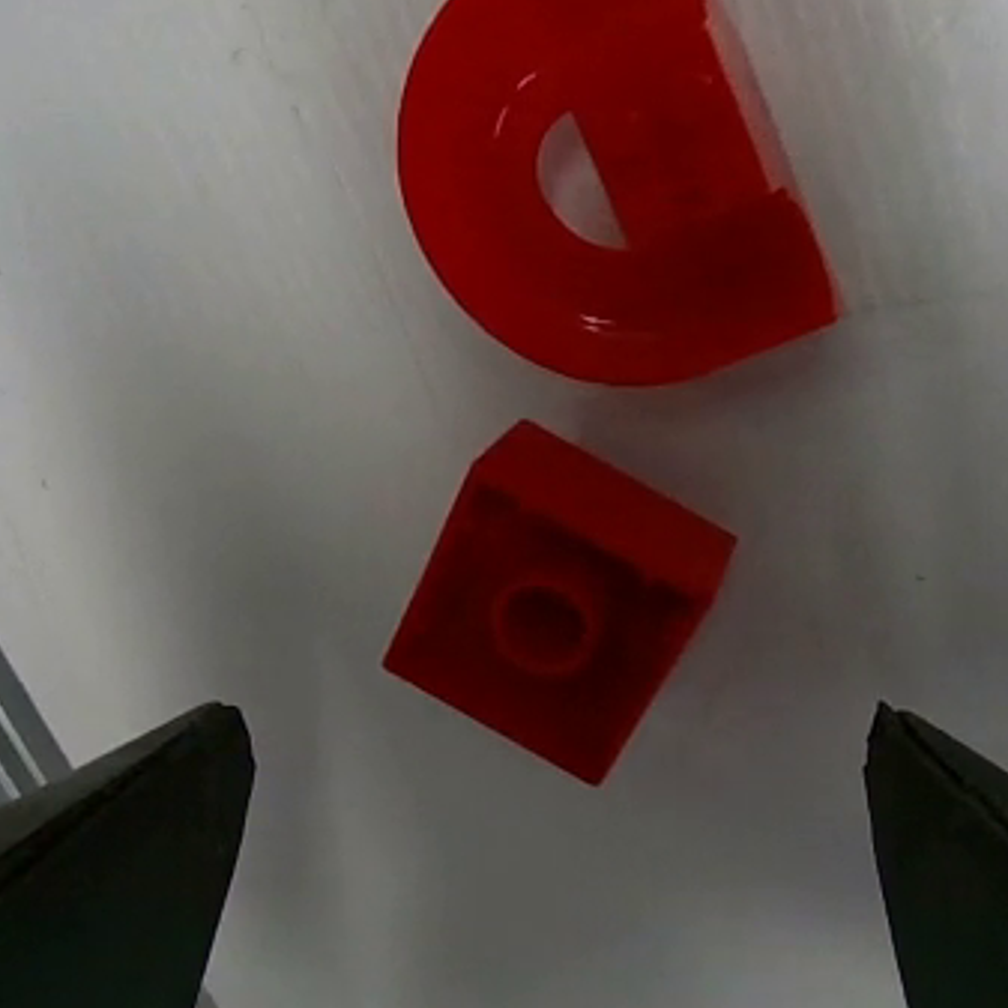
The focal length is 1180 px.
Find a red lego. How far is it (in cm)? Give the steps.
Location: (566, 587)
Edge pixels: (484, 724), (624, 477)
Size in pixels = sqrt((624 - 484)^2 + (724 - 477)^2) = 284 px
Physical size ≈ 3.6 cm
Depth = focal length * physical size / size in pixels = 1180 * 3.6 / 284 = 15.0 cm
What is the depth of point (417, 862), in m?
0.19
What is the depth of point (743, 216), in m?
0.12
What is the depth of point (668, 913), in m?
0.18
